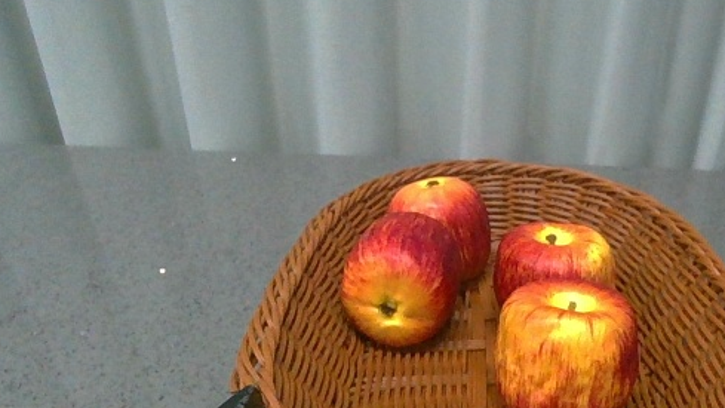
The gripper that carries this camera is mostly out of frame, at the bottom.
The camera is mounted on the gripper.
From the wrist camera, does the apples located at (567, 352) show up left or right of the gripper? right
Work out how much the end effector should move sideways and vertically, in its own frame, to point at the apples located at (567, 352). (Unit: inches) 1.6 inches right and 3.4 inches down
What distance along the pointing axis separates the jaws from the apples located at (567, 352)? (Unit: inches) 4.8 inches
